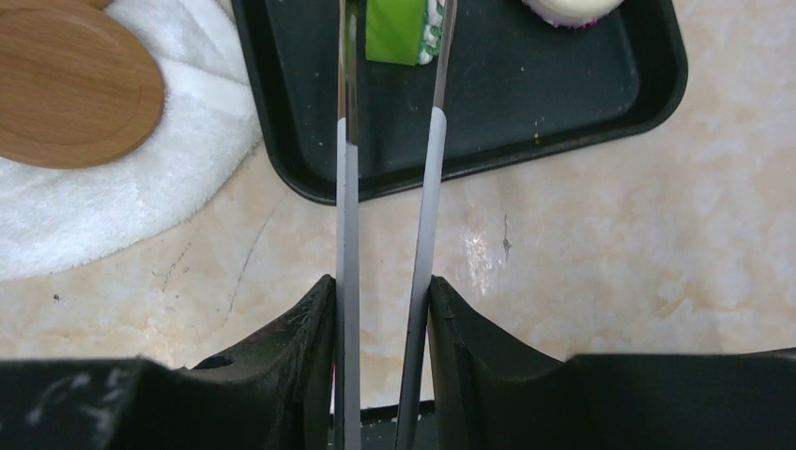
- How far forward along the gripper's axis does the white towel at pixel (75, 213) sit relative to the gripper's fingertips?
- 5.9 centimeters
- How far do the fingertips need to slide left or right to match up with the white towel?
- left: 16.2 centimeters
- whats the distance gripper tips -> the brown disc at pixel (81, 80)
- 18.7 centimeters
